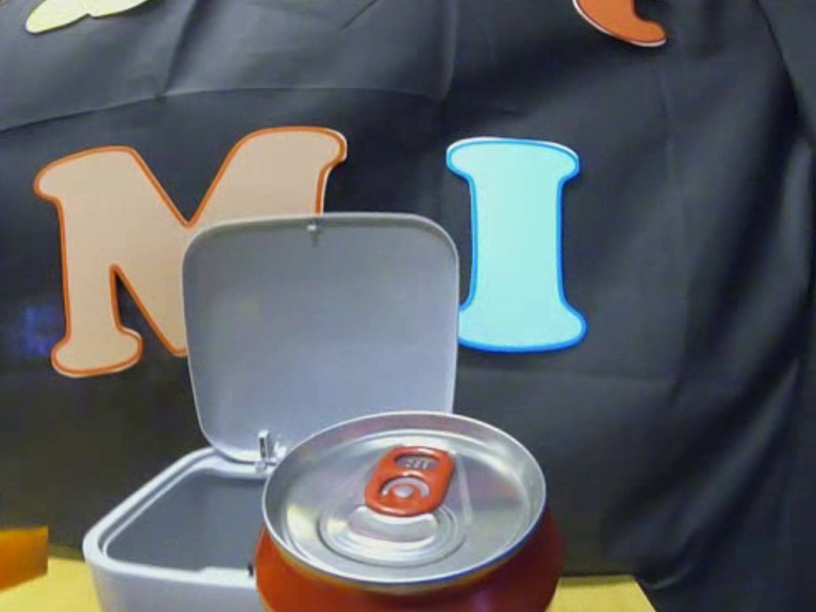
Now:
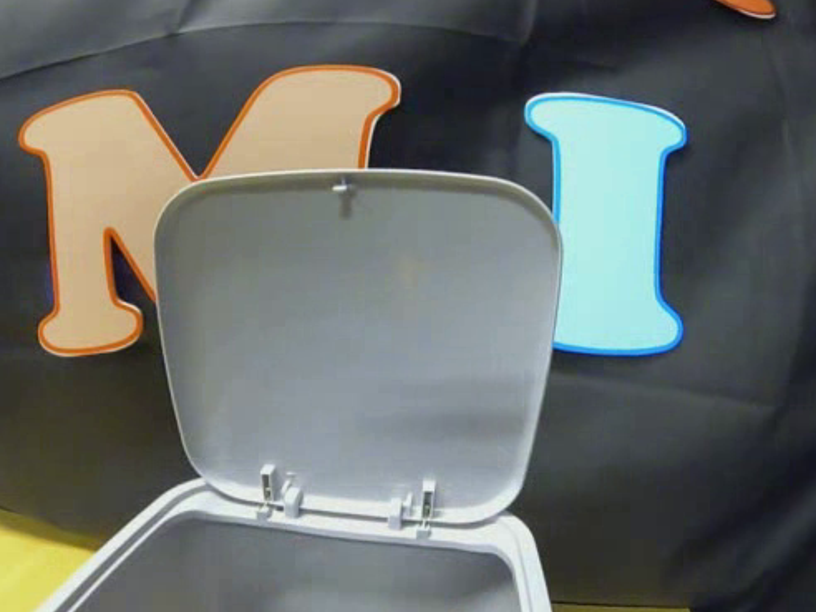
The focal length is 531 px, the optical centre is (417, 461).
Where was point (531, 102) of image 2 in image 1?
[451, 148]
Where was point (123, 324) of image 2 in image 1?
[126, 347]
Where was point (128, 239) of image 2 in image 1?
[131, 275]
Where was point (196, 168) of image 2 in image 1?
[186, 215]
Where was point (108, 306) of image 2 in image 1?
[113, 332]
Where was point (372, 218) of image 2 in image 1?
[335, 251]
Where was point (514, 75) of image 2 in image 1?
[437, 127]
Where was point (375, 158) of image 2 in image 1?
[329, 204]
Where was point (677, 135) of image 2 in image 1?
[572, 165]
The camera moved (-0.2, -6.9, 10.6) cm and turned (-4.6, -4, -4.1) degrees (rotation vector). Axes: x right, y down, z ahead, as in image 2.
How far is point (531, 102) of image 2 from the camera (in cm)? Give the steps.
Same point in image 1: (451, 148)
Lens distortion: too large to triangulate
Depth ≈ 38.5 cm
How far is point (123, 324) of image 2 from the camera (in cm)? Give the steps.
Same point in image 1: (126, 347)
Lens distortion: too large to triangulate
Depth ≈ 44.6 cm
